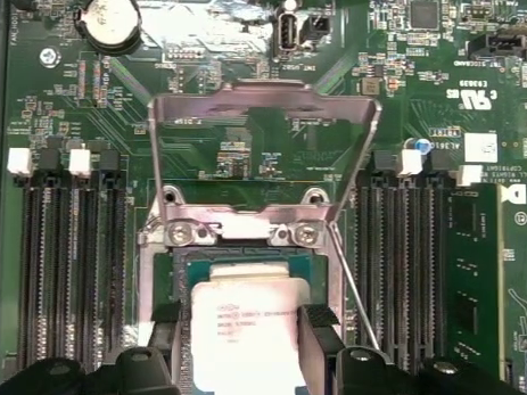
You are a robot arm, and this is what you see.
<question>Width of the chip near 423,11 please. (in cm)</question>
<answer>About 1.2 centimeters, judging by the image.</answer>
